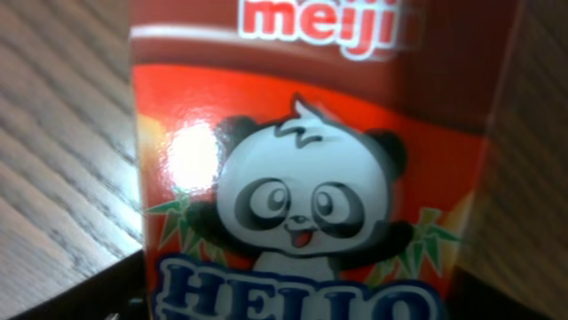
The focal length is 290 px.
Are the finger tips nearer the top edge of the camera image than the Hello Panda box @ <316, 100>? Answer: No.
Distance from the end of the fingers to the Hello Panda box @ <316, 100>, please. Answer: Roughly 61 millimetres.
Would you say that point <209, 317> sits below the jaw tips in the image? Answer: Yes.
